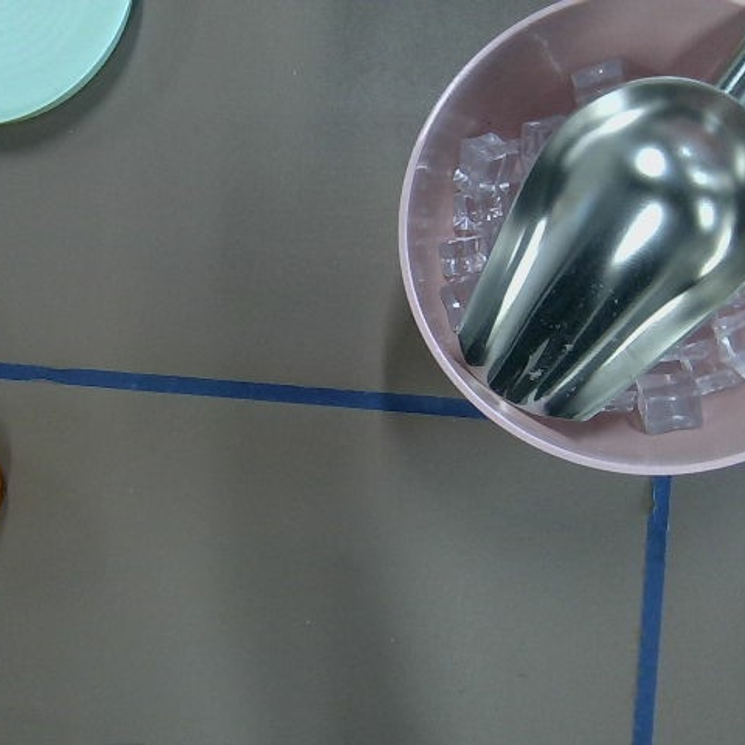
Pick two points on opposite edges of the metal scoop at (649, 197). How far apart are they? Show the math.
Real size ≈ 9.7 cm
Edge pixels: (569, 117), (738, 286)
Size in the image = sqrt((738 - 569)^2 + (286 - 117)^2) = 239 px
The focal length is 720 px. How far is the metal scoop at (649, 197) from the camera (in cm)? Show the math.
Depth = focal length * real size / size in the image = 720 * 9.7 / 239 = 29.2 cm
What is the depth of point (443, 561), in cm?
38.9
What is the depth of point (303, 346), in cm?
40.3
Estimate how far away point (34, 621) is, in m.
0.416
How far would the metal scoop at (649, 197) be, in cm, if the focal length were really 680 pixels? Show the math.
Depth = focal length * real size / size in the image = 680 * 9.7 / 239 = 27.6 cm
